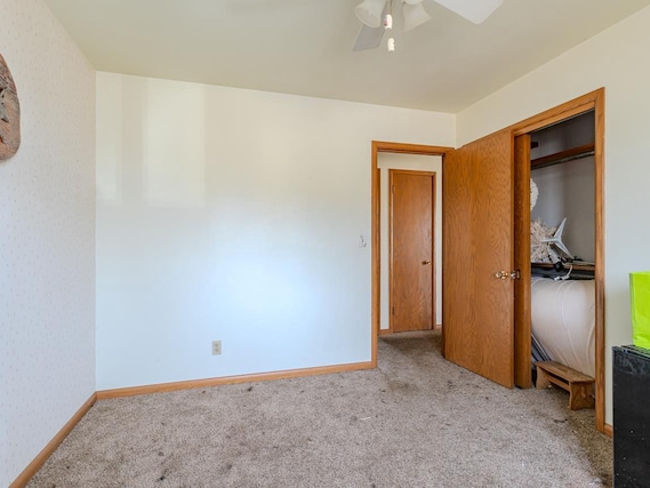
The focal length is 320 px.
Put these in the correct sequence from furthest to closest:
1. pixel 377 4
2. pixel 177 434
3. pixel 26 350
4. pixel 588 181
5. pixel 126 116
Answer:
pixel 588 181 > pixel 126 116 > pixel 177 434 > pixel 26 350 > pixel 377 4

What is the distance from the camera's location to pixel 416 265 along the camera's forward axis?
4.28 metres

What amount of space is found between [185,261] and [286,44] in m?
1.75

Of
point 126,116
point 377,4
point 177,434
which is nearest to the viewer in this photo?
point 377,4

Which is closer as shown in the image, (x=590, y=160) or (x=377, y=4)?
(x=377, y=4)

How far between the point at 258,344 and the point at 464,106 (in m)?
2.89

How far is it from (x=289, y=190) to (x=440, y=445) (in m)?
2.13

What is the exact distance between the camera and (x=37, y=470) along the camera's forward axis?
1709 millimetres

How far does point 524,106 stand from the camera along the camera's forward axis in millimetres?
2439

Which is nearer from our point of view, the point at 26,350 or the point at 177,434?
the point at 26,350

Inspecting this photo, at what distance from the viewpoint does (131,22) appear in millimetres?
1915

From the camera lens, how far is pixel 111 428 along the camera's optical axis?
82.1 inches

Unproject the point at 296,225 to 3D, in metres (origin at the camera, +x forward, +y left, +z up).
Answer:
(2.84, 0.24, 0.16)

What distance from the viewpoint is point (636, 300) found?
1.37 meters

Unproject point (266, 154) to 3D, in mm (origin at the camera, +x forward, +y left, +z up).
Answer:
(2779, 490, 759)

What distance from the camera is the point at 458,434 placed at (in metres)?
1.92

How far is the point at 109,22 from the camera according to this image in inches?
75.7

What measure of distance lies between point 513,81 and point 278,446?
3.09 meters

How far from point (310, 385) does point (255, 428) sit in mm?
669

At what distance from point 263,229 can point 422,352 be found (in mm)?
2117

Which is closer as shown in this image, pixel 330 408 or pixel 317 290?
pixel 330 408

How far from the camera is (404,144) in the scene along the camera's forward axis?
3.09 metres

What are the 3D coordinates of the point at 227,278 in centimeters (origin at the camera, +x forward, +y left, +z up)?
(272, 80, -28)
